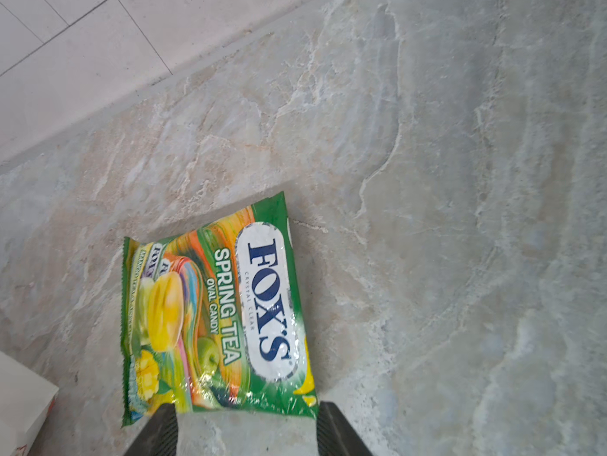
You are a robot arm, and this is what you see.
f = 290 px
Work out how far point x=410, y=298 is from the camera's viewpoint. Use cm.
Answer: Estimated at 19.6 cm.
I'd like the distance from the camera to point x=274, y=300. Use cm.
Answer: I'd say 18.7 cm.
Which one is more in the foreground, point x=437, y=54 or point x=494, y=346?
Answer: Point x=494, y=346 is nearer the lens.
